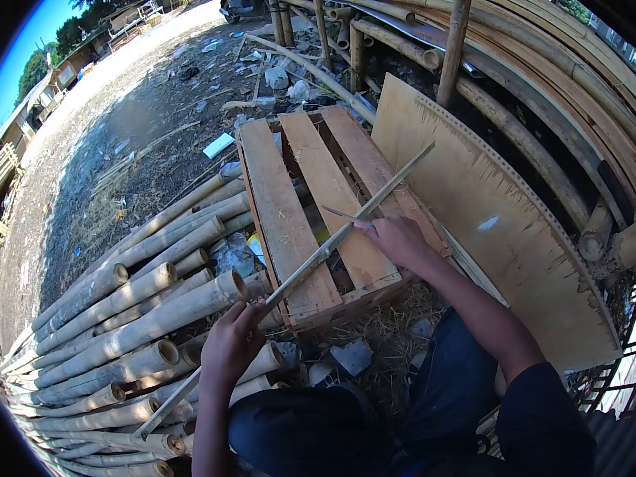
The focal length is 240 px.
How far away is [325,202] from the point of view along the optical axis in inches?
20.19

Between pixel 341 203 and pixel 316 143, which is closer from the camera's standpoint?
pixel 341 203

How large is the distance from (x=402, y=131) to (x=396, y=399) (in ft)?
3.073

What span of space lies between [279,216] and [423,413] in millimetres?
516

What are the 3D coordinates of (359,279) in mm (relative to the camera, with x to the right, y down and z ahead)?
(74, 74, 431)

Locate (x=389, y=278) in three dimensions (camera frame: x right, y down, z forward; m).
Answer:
(0.130, 0.073, 0.428)

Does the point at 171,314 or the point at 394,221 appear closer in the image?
the point at 394,221

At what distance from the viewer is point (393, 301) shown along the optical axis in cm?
73.6

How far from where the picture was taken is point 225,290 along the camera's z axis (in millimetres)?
550

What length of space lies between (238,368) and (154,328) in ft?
1.427

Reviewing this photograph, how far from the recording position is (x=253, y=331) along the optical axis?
1.197ft

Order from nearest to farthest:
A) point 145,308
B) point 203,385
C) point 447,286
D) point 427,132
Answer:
point 203,385
point 447,286
point 427,132
point 145,308

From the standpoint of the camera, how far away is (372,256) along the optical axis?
451mm

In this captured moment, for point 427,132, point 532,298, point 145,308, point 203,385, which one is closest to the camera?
point 203,385

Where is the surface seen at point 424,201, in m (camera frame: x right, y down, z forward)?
(0.398, -0.139, 0.850)

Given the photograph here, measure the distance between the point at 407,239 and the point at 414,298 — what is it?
0.420 meters

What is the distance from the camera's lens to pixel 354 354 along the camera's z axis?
0.663 metres

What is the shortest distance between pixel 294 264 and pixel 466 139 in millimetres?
590

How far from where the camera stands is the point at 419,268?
374mm

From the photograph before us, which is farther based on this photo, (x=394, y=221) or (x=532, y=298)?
(x=532, y=298)

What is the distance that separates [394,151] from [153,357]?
3.570 feet

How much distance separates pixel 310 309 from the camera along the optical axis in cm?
39.6

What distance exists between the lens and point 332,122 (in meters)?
0.662
